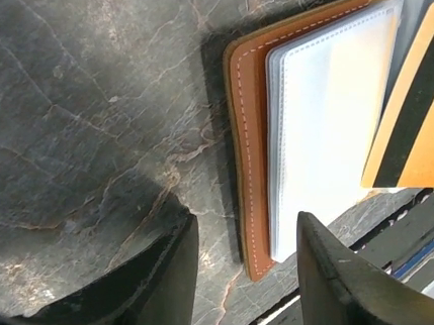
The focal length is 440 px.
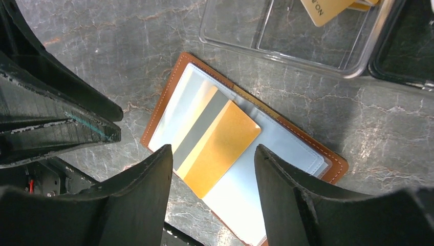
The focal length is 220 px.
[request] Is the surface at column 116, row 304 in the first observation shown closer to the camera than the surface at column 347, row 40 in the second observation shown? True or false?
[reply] true
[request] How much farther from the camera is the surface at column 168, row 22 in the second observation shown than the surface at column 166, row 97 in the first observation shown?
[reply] 8.2 cm
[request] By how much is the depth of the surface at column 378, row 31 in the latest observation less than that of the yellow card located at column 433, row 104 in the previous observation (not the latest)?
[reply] 4.0 cm
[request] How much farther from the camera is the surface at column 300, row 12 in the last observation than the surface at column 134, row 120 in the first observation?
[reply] 3.3 cm
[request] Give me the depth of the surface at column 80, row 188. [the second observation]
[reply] about 30.2 cm
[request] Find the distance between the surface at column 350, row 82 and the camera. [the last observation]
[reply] about 14.4 cm
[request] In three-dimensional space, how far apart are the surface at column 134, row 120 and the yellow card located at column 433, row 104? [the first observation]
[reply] about 12.5 cm
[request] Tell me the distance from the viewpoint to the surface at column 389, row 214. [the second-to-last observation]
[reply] about 23.9 cm
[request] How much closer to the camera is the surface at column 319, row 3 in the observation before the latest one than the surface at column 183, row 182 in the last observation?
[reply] 8.1 cm
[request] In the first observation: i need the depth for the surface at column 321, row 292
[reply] about 8.8 cm
